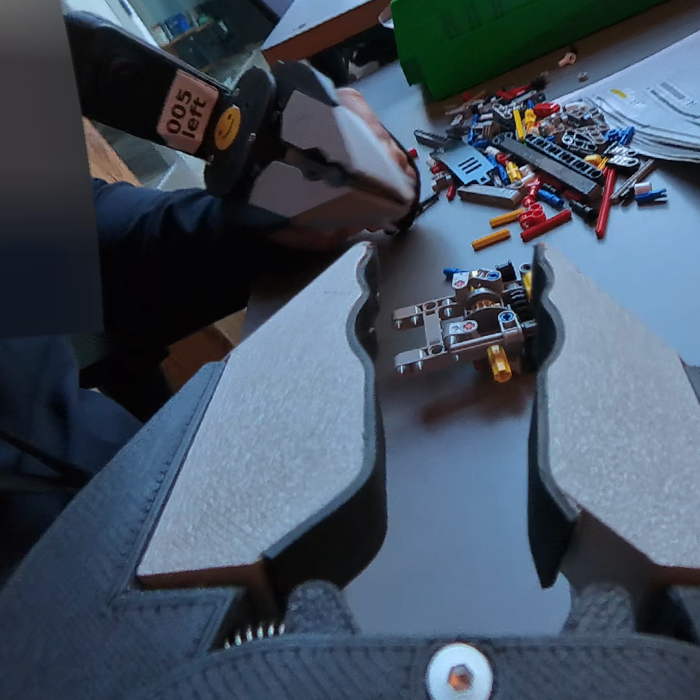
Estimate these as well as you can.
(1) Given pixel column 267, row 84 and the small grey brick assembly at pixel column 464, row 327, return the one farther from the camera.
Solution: pixel column 267, row 84
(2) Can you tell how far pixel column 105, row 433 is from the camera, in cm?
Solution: 35.0
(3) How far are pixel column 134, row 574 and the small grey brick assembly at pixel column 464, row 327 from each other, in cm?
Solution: 16.7
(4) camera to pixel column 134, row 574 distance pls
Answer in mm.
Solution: 71
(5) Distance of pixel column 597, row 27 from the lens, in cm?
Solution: 47.1
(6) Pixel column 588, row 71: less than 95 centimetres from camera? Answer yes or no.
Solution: Yes.
